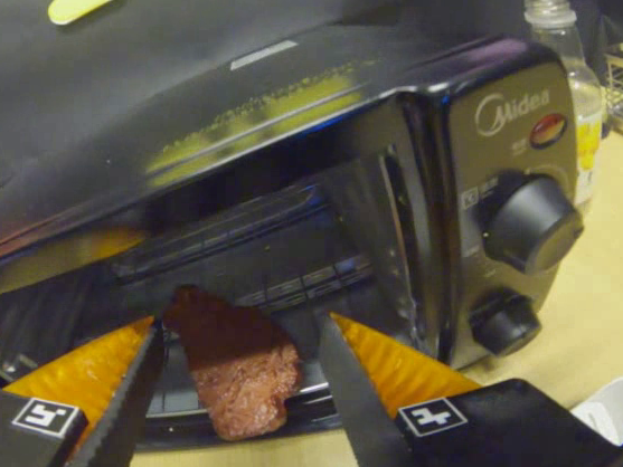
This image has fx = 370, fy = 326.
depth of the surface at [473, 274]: 6 inches
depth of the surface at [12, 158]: 15 inches
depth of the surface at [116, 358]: 4 inches
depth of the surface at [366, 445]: 4 inches
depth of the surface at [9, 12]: 11 inches
